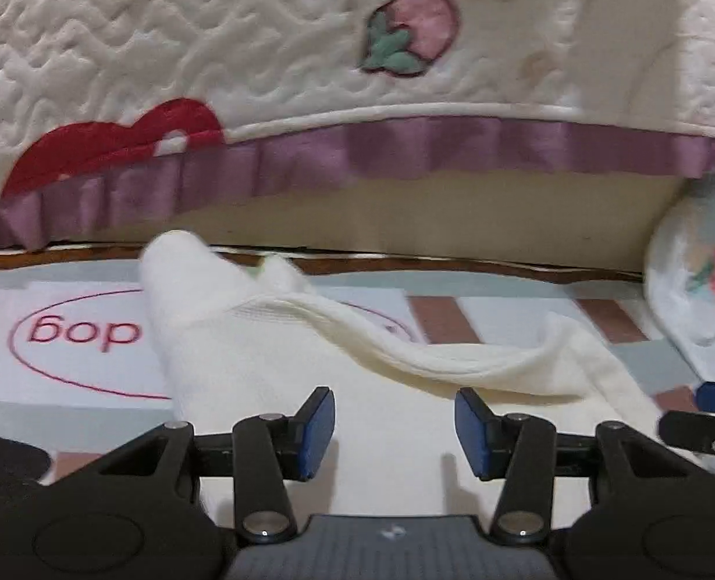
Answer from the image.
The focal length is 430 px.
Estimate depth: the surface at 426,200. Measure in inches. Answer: 14.2 in
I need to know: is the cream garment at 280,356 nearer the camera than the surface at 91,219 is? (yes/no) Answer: Yes
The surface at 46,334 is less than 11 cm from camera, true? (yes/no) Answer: No
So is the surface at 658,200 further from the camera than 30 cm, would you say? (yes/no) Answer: Yes
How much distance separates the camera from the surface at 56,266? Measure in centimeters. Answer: 28.7 cm
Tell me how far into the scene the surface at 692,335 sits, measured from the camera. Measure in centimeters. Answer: 38.8 cm
